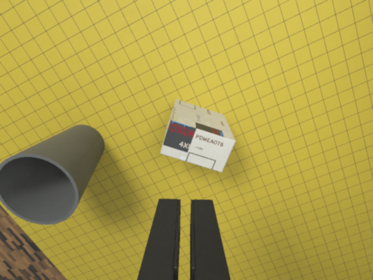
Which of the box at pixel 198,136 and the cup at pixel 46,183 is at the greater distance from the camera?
cup
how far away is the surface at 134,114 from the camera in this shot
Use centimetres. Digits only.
30.8
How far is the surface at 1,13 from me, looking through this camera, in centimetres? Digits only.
26.8
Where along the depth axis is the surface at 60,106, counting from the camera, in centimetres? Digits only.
30.5
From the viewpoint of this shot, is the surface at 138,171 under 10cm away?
no
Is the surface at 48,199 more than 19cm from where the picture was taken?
yes
